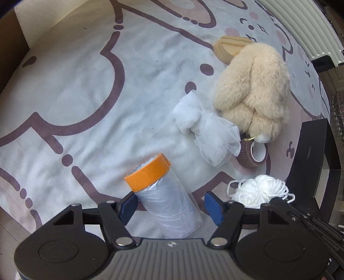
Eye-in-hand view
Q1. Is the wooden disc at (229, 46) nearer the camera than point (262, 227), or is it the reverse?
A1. Point (262, 227)

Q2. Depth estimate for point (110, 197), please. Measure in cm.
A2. 16.3 cm

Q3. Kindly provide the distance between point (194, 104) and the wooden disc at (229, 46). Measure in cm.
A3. 13.0 cm

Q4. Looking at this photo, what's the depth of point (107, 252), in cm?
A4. 5.2 cm

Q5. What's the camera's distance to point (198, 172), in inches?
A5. 7.5 in

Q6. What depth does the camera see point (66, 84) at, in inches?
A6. 5.9 in

